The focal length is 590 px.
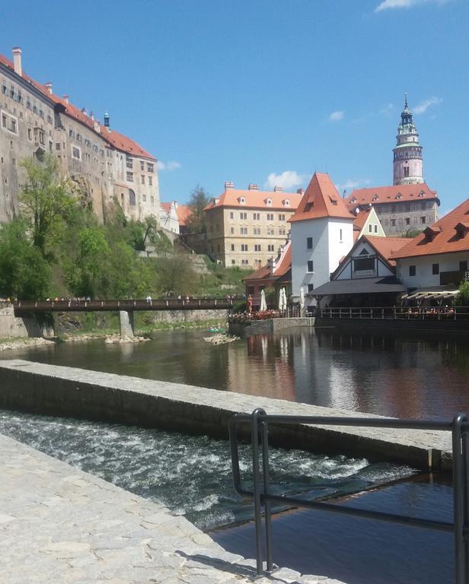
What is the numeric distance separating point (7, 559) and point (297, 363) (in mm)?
20829

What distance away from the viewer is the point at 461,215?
41.7m

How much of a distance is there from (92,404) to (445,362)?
13.6m

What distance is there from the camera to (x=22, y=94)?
7106cm

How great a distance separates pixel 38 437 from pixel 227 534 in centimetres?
820

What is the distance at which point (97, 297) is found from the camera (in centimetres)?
5997

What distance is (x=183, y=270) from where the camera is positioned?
78.4 m

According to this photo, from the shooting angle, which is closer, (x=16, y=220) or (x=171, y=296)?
(x=16, y=220)

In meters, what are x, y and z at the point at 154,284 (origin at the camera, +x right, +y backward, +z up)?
(-10.29, -76.81, 1.03)

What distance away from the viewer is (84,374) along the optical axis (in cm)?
1883

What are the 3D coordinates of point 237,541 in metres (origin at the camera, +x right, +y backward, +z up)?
(0.03, -6.80, -2.85)

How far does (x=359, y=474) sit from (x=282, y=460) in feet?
5.14

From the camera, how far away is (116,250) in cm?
6506

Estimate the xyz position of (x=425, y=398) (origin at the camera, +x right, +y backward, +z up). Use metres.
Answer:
(5.08, -15.84, -2.83)

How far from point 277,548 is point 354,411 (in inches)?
316

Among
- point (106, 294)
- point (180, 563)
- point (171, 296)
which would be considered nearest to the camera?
point (180, 563)

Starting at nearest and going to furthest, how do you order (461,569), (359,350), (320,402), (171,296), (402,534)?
(461,569) < (402,534) < (320,402) < (359,350) < (171,296)

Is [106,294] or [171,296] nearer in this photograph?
[106,294]

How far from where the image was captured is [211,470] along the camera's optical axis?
396 inches

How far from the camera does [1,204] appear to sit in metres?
65.1

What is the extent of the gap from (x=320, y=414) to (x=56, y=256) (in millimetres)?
51598

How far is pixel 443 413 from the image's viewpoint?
1370 centimetres

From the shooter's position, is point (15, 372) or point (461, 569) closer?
point (461, 569)
